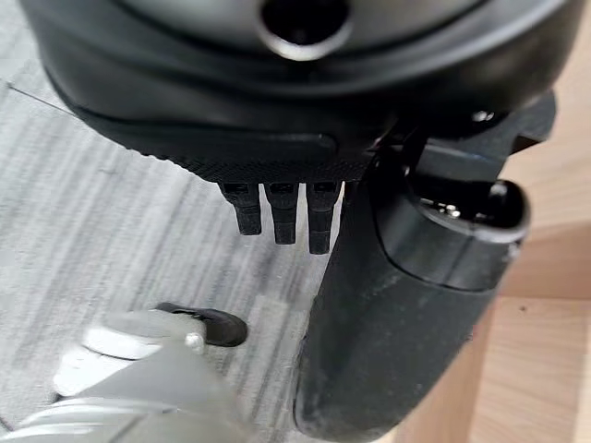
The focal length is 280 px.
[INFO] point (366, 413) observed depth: 8.2 centimetres
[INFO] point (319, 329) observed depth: 8.0 centimetres
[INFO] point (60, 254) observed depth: 49.5 centimetres
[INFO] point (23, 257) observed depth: 47.8 centimetres
